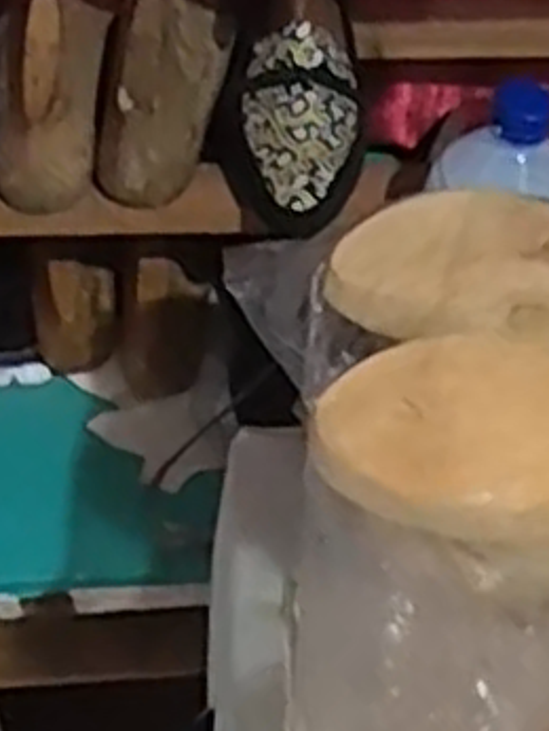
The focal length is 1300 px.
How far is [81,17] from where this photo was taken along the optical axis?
78.0 cm

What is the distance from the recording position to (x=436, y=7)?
0.911 m

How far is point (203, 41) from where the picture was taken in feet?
2.610

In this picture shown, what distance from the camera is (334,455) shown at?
486 millimetres

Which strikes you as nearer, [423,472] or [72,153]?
[423,472]

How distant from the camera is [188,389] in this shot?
0.941 meters

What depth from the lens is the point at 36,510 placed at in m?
0.863

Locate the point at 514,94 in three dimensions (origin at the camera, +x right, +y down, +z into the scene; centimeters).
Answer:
(12.3, -13.9, 66.0)

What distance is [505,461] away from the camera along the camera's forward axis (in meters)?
0.464

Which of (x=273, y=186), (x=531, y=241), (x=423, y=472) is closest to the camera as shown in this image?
(x=423, y=472)

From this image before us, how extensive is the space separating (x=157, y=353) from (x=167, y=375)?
21 mm

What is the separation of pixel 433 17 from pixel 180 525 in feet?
1.281

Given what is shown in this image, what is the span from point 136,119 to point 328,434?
0.999 ft

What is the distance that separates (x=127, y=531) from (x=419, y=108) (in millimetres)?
417

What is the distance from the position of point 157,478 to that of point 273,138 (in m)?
0.257

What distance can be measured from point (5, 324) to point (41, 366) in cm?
8.1

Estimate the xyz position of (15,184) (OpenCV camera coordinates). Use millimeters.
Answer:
(-145, -102, 741)

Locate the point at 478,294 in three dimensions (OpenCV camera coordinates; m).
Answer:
(0.080, -0.028, 0.510)

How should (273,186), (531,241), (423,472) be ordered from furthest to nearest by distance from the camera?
(273,186) → (531,241) → (423,472)

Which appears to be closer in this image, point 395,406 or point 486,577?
point 395,406

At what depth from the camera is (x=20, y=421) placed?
0.908 m

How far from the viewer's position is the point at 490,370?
0.482m
